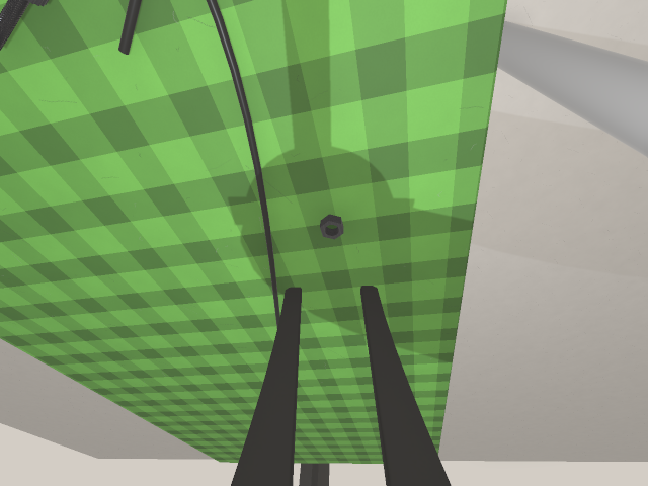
Of the bolt at (13, 16) and pixel (545, 227), the more distant from the viewpoint is pixel (545, 227).
Looking through the camera, pixel (37, 146) is about 0.194 m away.
The camera is separated from the nut at (329, 231) by 0.226 m.
Ranking pixel (440, 142) and pixel (329, 302) by depth, the farther comes out as pixel (329, 302).
Between pixel (214, 430) and pixel (330, 240), the more distant from the lens is pixel (214, 430).
